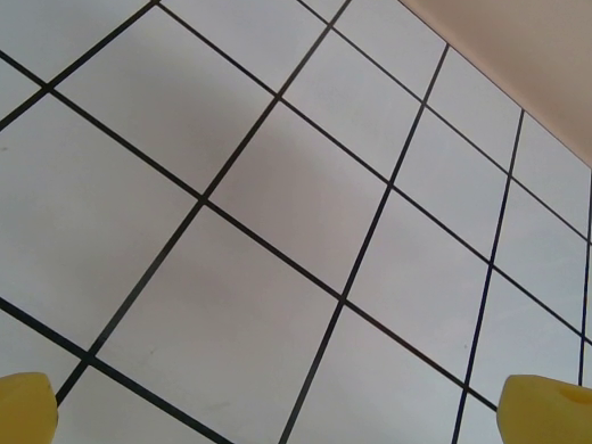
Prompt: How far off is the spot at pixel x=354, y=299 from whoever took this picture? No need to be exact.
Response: About 11 inches.

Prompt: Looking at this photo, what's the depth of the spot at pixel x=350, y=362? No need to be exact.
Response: About 10 inches.

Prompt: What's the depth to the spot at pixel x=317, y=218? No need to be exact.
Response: About 11 inches.

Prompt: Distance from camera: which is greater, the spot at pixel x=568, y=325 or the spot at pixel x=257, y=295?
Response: The spot at pixel x=568, y=325.

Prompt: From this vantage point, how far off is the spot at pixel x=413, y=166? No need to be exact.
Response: About 14 inches.

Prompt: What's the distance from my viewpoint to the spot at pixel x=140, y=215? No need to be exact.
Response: About 9 inches.

